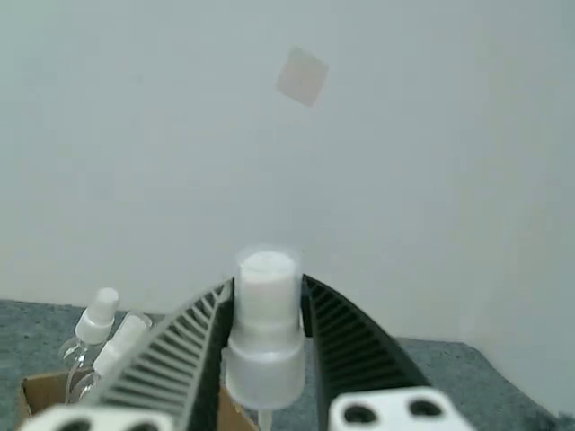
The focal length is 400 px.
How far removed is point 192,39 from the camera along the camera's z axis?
0.464 meters

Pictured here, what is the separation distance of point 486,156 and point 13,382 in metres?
0.716

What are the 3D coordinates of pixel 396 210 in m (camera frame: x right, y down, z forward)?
(0.180, -0.012, 0.662)

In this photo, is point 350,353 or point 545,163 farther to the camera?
point 545,163

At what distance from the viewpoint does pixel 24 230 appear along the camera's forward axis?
18.41 inches

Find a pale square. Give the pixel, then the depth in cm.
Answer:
(301, 77), 52.5 cm

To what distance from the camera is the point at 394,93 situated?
58.1cm

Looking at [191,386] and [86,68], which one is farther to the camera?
[86,68]

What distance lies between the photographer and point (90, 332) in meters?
0.290

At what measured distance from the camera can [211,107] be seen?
0.497 metres

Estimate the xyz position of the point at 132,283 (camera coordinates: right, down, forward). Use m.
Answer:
(-0.204, 0.086, 0.538)

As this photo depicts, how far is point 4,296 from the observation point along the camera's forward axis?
482mm

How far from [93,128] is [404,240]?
1.635 feet

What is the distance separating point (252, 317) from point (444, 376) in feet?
2.165

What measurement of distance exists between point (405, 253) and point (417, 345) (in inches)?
7.37

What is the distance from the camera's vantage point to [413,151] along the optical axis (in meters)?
0.630

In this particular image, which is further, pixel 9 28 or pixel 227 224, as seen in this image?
pixel 227 224

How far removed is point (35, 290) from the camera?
494mm

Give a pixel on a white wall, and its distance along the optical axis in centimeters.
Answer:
(432, 180), 66.6 centimeters
